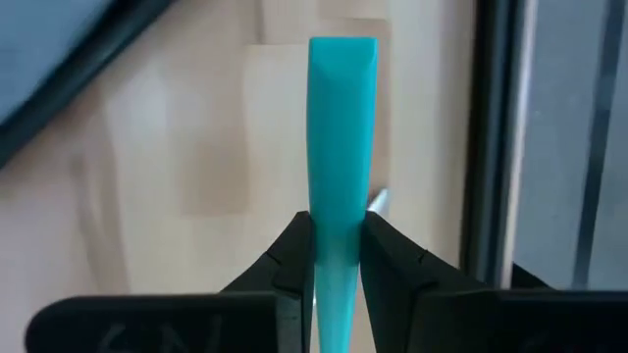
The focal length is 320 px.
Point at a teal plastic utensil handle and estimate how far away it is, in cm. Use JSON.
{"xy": [343, 57], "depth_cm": 7.3}
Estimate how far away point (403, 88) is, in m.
0.199
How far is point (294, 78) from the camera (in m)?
0.186
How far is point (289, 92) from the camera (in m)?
0.187
